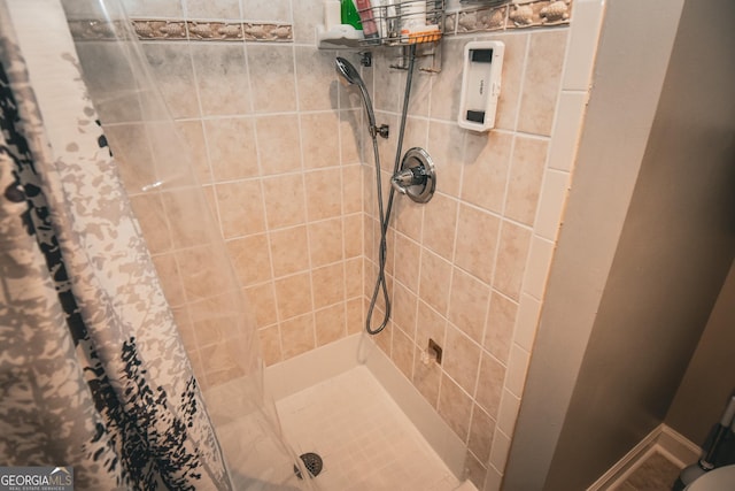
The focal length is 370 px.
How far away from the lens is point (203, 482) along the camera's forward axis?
0.67 meters

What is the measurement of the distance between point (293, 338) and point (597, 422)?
3.80 feet

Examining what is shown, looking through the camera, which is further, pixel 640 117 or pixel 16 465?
pixel 640 117

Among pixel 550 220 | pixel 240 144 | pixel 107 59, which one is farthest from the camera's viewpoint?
pixel 240 144

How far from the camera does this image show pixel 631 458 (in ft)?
4.49

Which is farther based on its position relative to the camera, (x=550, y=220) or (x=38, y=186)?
(x=550, y=220)

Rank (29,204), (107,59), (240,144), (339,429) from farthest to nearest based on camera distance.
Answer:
1. (339,429)
2. (240,144)
3. (107,59)
4. (29,204)

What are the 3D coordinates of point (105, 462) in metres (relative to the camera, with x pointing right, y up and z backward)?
(-0.36, -0.30, -0.50)

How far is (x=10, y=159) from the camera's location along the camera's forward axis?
0.38 metres

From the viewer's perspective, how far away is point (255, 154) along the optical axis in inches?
50.0

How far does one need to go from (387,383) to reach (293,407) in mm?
443

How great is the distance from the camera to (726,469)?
100 cm

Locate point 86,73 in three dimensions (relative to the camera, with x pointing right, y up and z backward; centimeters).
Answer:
(-43, 26, -56)

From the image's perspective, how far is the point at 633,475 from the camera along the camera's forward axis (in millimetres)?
1390

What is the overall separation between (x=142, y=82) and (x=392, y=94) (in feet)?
2.54

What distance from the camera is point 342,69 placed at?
1.22 metres

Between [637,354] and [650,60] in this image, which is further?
[637,354]

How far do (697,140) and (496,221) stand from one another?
0.43 meters

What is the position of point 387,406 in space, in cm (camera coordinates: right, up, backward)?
(9, -73, -167)

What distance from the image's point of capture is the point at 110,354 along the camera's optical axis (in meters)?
0.52

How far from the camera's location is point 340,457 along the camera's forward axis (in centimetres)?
145

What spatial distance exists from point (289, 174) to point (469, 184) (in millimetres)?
674

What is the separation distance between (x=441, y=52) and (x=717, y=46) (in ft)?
1.83
